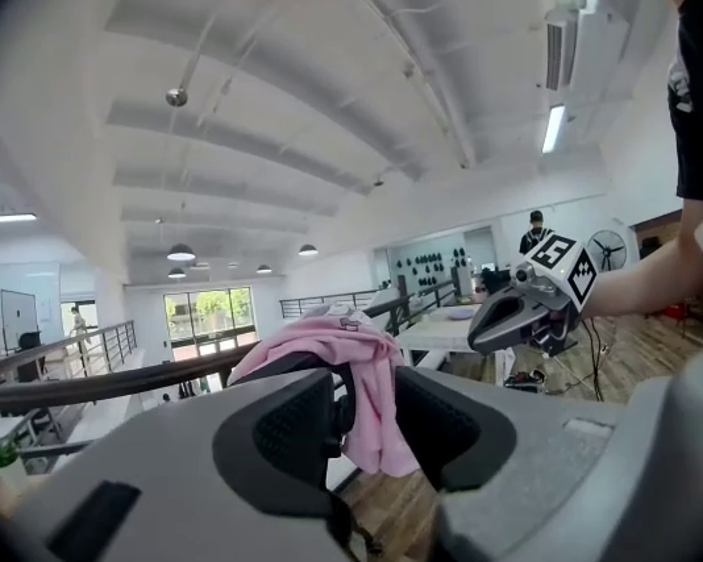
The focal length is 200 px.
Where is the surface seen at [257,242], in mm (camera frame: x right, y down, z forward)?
(-3243, -1276, 6478)

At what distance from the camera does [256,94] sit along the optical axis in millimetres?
1824

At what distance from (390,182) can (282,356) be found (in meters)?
5.519

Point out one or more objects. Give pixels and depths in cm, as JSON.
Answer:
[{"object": "garment", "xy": [371, 392], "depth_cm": 23.9}]

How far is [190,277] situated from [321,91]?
6.607 m

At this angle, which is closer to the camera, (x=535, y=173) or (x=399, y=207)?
(x=535, y=173)

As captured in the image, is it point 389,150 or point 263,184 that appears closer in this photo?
point 389,150

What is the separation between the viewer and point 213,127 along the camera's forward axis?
2198mm

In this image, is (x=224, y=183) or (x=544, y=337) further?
(x=224, y=183)

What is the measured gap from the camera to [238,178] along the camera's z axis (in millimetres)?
3711

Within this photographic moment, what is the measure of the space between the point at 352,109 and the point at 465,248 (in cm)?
446.4

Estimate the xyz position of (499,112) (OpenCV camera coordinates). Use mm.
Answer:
(2317, -2664, 2033)

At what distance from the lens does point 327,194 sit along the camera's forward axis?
5107 millimetres

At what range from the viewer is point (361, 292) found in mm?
5964

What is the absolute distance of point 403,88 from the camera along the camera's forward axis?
1922 mm

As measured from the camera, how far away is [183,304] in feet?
19.862

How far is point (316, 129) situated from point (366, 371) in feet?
11.880

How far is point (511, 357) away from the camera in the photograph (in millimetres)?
980
